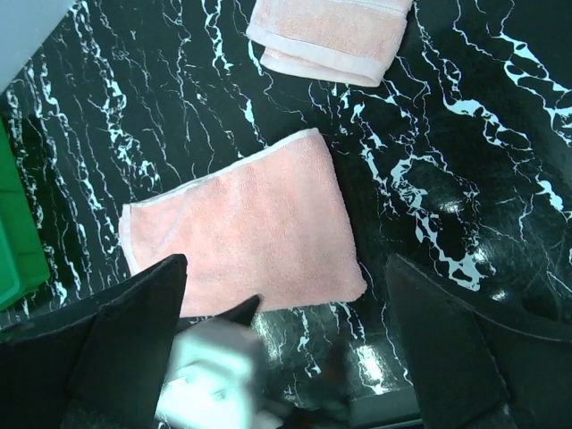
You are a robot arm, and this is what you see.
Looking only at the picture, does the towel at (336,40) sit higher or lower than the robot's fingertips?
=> higher
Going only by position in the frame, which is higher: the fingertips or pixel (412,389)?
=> the fingertips
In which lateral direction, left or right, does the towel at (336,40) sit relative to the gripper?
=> right
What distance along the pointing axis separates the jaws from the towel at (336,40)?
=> 29.5cm
